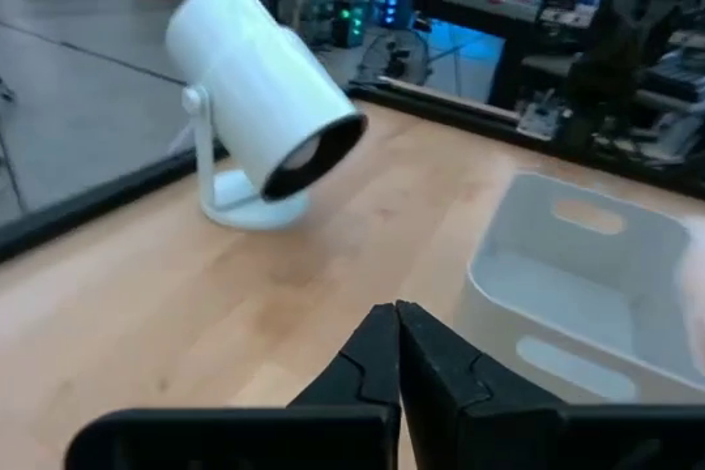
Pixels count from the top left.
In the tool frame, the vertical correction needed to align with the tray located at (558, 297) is 0.114 m down.
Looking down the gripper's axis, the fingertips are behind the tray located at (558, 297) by 0.226 m.
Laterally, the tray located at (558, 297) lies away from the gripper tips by 0.166 m right.
